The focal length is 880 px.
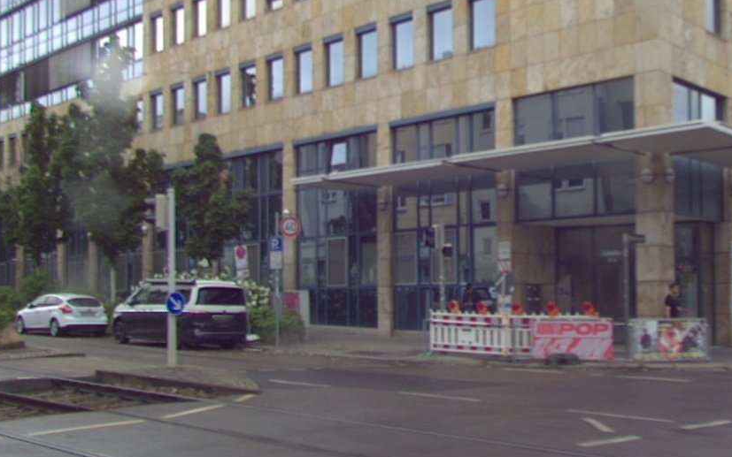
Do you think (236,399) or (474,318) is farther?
(474,318)

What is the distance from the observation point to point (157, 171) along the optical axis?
36.3 m

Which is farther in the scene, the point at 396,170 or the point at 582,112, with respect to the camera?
the point at 396,170

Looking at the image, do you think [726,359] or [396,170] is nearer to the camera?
[726,359]

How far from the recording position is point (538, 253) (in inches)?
1010

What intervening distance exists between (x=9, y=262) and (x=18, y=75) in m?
9.76

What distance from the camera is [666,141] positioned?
2110 cm

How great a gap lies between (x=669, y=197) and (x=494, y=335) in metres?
6.40

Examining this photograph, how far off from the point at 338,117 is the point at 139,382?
18.0 m

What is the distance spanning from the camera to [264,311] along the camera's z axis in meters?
26.7

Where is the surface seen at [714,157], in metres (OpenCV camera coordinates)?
(9.53, -1.88, 23.46)

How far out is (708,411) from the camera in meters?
9.99

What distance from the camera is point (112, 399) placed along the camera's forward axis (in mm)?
12827

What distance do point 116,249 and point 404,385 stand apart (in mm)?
24139

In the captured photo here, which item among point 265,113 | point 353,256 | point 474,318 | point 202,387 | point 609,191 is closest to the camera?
point 202,387

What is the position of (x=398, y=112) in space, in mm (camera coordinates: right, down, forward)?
(1086, -3593, 28344)

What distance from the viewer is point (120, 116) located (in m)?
34.6

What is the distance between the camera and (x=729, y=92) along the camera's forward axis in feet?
80.4

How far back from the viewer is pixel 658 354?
1984cm

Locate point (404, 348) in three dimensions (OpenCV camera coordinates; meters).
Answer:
(1.01, 2.98, 22.38)

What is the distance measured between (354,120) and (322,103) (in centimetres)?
177

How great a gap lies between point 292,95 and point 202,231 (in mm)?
6057

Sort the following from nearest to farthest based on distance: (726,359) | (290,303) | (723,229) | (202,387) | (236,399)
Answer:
(236,399)
(202,387)
(726,359)
(723,229)
(290,303)
